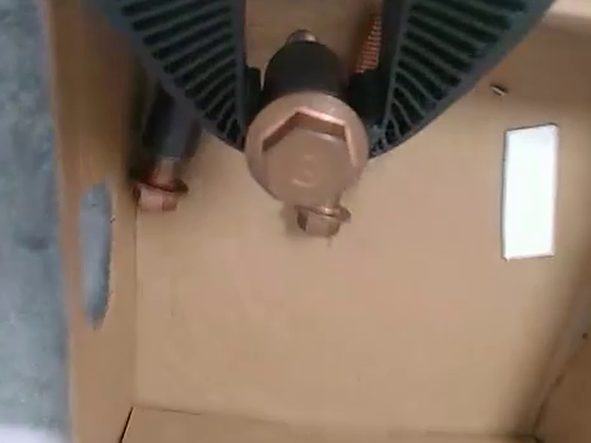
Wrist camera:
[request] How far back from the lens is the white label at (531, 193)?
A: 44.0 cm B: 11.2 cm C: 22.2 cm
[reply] C
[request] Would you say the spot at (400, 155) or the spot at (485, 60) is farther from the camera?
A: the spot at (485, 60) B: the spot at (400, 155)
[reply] B
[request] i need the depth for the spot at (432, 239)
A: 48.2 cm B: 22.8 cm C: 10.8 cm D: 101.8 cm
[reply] B
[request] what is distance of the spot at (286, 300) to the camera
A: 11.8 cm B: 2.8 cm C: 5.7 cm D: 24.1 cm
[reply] D
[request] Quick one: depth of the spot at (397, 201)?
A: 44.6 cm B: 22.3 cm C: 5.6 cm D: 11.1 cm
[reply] B
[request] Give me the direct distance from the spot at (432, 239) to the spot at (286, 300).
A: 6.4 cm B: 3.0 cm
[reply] A
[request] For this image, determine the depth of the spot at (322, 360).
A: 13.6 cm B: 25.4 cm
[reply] B
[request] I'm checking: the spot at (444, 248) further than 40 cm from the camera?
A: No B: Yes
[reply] A
